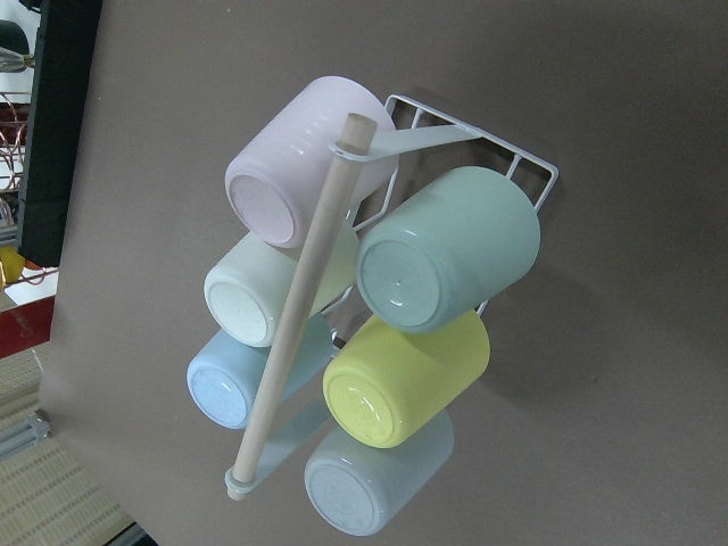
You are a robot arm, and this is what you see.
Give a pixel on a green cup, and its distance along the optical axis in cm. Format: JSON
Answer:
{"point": [449, 250], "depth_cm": 23.3}
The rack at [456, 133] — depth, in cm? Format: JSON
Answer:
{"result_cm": 33.1}
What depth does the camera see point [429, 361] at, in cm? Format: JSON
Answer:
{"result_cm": 28.2}
